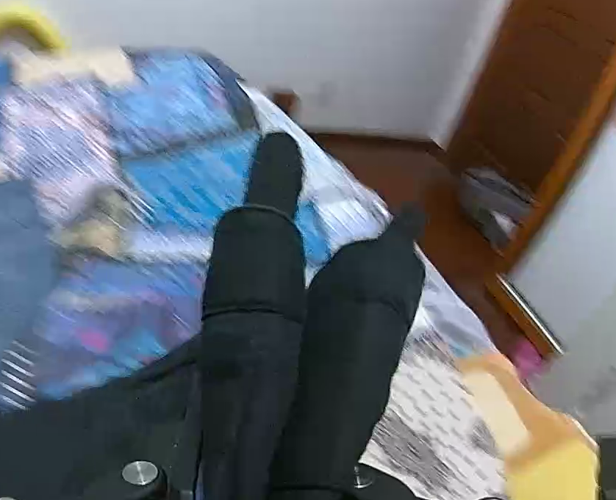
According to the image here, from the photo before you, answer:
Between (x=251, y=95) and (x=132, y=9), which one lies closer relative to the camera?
(x=251, y=95)

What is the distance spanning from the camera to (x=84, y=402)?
0.821 feet

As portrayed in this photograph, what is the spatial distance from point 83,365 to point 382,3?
6.270 feet

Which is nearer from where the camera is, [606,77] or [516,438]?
[516,438]

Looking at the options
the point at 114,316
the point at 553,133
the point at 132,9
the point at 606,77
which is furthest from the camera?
the point at 553,133

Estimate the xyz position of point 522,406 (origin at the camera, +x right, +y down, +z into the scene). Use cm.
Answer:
(25.9, 17.8, 46.8)

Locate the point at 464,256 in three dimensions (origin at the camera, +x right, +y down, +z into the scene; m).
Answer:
(0.638, 0.021, 1.763)

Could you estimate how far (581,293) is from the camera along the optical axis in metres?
1.24

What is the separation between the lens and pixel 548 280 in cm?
135.6

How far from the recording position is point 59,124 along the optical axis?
0.59m

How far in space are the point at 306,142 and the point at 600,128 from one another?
999 millimetres

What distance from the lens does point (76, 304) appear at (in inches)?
13.08

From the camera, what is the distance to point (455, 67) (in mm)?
2232

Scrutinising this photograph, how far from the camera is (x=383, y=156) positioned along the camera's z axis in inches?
87.76

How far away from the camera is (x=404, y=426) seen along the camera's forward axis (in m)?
0.40

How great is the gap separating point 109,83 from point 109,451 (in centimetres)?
61.9

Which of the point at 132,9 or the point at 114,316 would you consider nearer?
the point at 114,316

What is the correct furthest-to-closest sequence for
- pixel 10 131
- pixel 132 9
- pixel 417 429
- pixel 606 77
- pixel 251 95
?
pixel 132 9 > pixel 606 77 > pixel 251 95 > pixel 10 131 > pixel 417 429

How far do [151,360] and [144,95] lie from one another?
499 mm

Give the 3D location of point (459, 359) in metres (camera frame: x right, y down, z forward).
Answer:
(0.179, 0.124, 0.494)

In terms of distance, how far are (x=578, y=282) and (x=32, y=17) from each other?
1.89 metres

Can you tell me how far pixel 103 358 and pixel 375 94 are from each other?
2.02m

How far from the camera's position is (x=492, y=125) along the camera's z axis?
2.15 m
